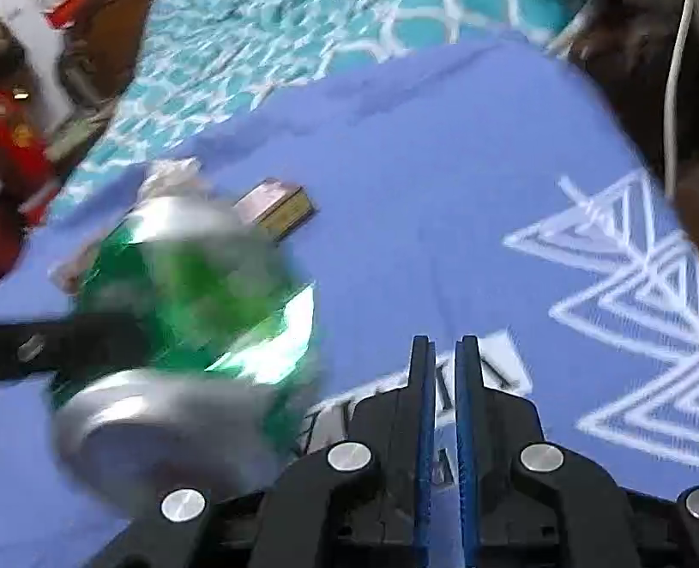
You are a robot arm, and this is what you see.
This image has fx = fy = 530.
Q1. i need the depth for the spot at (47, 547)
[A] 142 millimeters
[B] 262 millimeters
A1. B

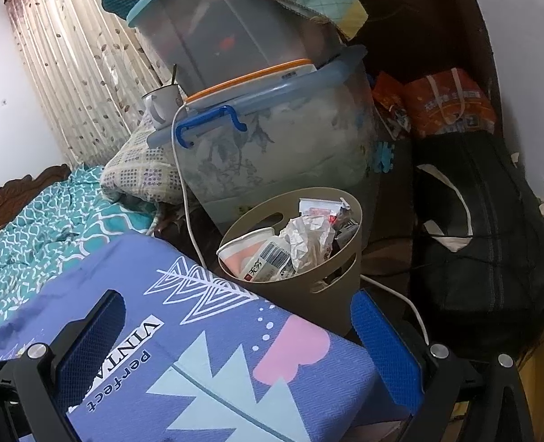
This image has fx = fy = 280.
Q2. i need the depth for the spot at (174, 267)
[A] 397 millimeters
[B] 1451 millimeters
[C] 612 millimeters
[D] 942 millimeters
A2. A

